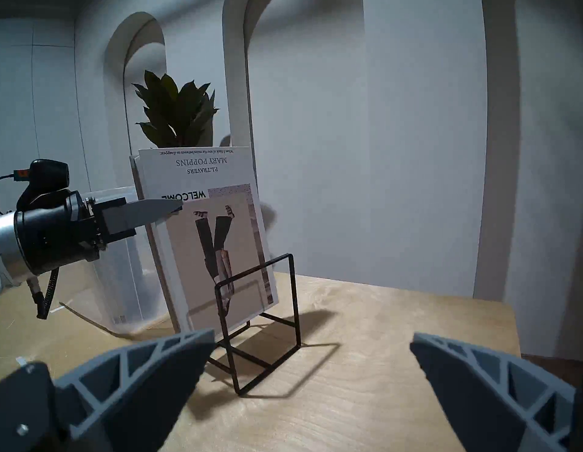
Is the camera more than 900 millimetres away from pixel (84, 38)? Yes
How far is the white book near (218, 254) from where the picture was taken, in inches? 15 inches
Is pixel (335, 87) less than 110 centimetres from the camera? No
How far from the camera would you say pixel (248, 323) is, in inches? 19 inches
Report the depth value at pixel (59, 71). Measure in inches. 87 inches
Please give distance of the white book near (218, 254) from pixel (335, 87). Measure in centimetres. 144 centimetres
